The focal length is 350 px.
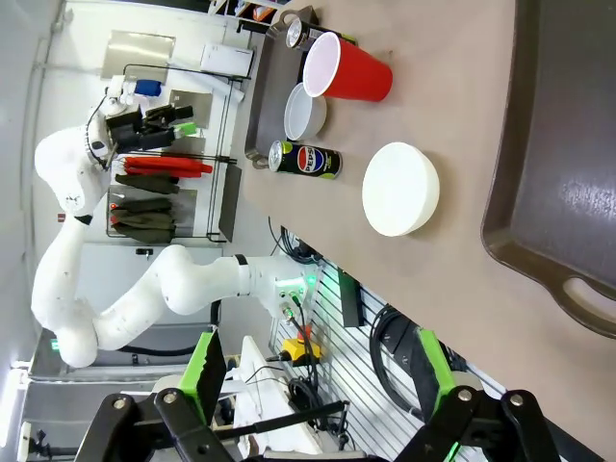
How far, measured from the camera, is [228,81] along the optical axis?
352.2cm

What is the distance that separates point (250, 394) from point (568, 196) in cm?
121.7

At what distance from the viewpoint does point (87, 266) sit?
355.4 centimetres

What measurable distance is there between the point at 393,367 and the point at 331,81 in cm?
54.3

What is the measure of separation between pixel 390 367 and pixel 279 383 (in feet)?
1.571

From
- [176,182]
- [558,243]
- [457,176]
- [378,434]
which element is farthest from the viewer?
[176,182]

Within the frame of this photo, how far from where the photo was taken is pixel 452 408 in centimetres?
8.2

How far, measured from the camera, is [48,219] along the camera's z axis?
3077mm

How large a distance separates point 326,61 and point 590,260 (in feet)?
1.367

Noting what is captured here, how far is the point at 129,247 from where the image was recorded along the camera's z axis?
373.3 centimetres

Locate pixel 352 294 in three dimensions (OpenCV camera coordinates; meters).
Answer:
(0.090, 0.124, 0.775)

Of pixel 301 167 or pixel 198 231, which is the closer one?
pixel 301 167

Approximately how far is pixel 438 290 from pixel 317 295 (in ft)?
1.803

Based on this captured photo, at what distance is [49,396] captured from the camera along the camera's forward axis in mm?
2495

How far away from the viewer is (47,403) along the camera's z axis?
241.1 centimetres

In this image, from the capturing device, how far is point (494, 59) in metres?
0.321

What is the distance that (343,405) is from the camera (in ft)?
2.179

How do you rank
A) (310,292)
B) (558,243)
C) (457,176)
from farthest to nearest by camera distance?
1. (310,292)
2. (457,176)
3. (558,243)

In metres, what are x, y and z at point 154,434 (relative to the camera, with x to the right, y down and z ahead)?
(-0.049, 0.061, 0.089)

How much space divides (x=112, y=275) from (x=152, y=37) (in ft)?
9.100

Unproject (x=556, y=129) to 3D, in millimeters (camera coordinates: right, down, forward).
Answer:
(231, -104, 263)

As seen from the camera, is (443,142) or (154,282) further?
(154,282)

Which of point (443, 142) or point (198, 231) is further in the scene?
point (198, 231)
